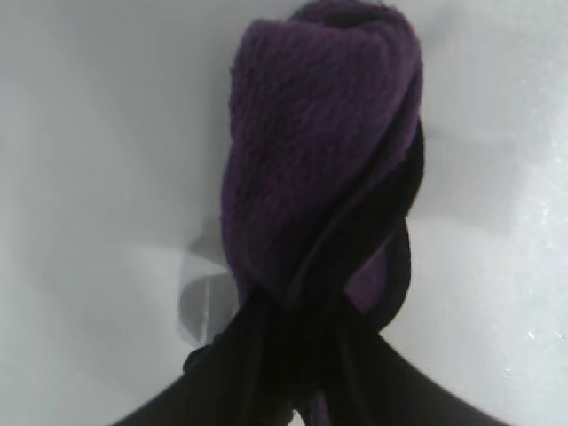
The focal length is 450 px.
Looking through the camera, the spot at pixel (487, 312) is about 147 mm away.
As for the spot at pixel (59, 349) and the spot at pixel (370, 97), the farther away is the spot at pixel (59, 349).
The Euclidean distance from the spot at pixel (487, 312) to the spot at pixel (157, 211) measures 112 mm.
Measured from the camera, the spot at pixel (485, 50) is 116 mm away.
From the spot at pixel (485, 50) to the spot at pixel (154, 171) it is 101 mm.
